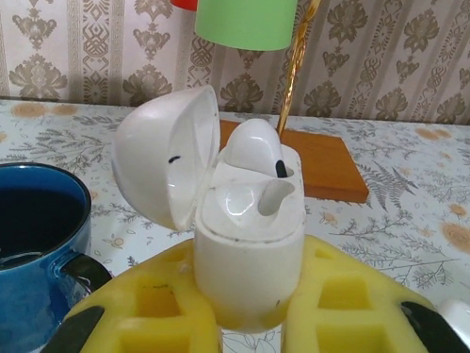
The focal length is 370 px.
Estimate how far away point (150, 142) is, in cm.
6.4
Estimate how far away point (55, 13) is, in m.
0.45
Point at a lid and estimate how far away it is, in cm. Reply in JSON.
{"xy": [165, 144], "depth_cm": 6.3}
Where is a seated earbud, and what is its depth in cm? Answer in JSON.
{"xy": [253, 149], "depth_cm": 8.2}
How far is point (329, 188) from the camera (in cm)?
41.4
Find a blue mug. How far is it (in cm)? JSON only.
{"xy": [17, 268], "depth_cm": 18.0}
